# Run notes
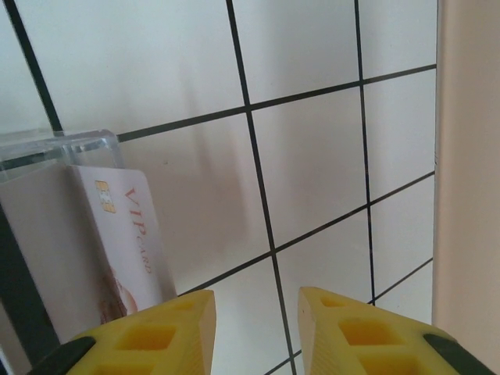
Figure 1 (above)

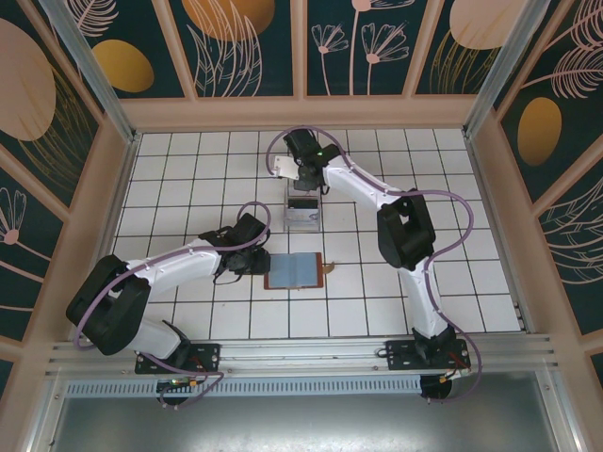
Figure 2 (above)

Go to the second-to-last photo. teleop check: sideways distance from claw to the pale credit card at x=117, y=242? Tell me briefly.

48 mm left to line up with the pale credit card at x=117, y=242.

